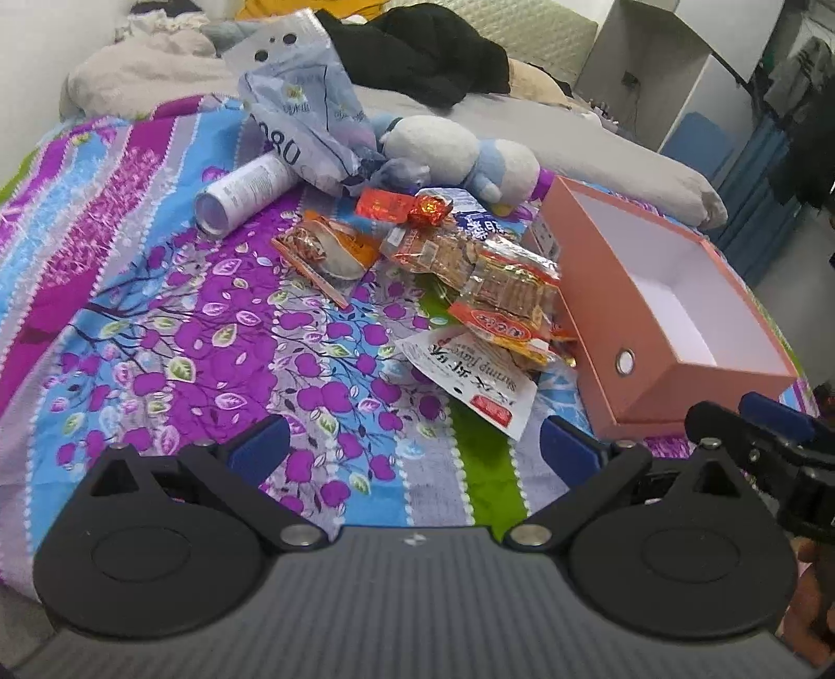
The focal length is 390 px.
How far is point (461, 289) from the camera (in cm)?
40.4
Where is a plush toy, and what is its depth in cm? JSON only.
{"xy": [500, 171], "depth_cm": 50.6}
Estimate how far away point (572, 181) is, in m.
0.458
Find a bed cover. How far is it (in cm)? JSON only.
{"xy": [143, 333], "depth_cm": 26.0}
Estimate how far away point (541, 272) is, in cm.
40.9
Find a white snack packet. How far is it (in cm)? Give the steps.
Location: (474, 371)
Edge pixels: (423, 332), (531, 410)
Apparent span = sqrt((531 - 423)**2 + (410 - 332)**2) = 133 px
Physical span ~ 11.4 cm
Distance = focal length * physical span / apparent span = 390 * 11.4 / 133 = 33.4 cm
